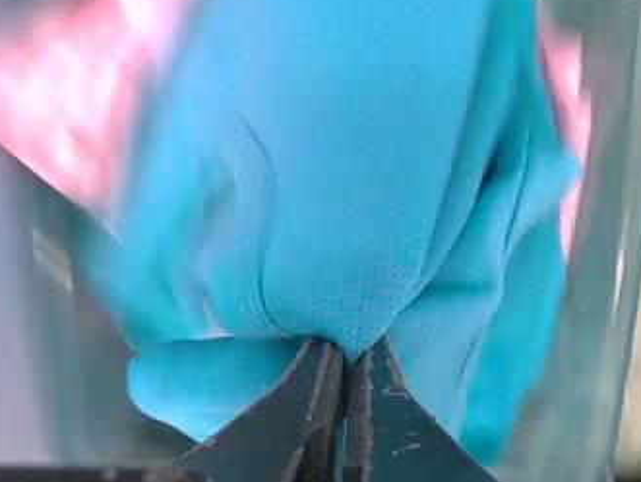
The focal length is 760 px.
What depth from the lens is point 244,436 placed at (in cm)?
9.0

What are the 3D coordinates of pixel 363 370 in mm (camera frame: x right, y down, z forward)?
(7, 20, 117)

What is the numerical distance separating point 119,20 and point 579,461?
0.323 meters

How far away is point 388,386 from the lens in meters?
0.108

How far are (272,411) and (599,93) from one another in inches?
12.72

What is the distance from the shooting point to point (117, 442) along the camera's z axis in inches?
14.39

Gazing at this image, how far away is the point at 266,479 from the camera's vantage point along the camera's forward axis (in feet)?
0.250

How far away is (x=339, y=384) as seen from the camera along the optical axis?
0.117m

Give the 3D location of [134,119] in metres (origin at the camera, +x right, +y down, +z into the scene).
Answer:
(-0.070, -0.047, 0.298)

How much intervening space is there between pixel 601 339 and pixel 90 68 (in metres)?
0.284

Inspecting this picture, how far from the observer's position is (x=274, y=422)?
0.095m

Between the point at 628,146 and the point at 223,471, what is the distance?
1.136ft

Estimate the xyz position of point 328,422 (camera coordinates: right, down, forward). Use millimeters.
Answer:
(1, 23, 95)

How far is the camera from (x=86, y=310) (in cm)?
35.1

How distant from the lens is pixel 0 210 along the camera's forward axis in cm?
31.0

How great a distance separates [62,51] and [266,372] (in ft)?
0.661

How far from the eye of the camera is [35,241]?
33.4cm
